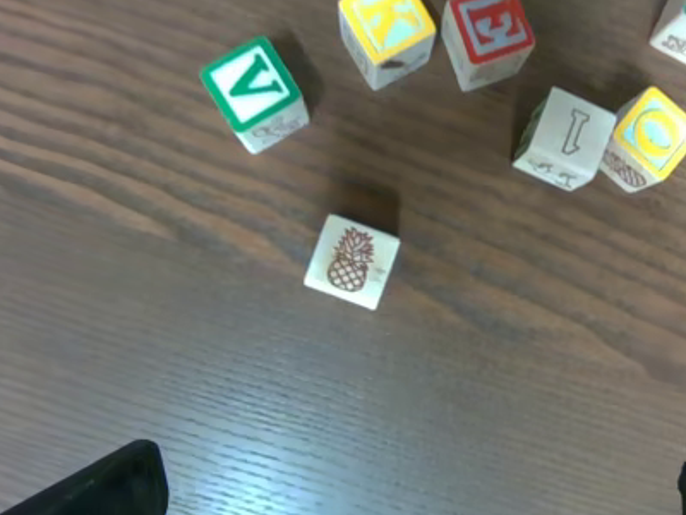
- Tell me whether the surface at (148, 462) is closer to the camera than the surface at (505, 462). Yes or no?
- Yes.
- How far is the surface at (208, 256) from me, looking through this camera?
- 252 millimetres.
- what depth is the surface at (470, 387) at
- 242 millimetres.
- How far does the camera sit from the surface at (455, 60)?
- 243 millimetres.
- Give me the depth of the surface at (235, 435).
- 246 millimetres.
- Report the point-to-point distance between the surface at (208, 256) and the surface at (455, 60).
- 138 millimetres.
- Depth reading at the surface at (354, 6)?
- 225 millimetres.
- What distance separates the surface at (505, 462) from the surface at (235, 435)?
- 119 millimetres.
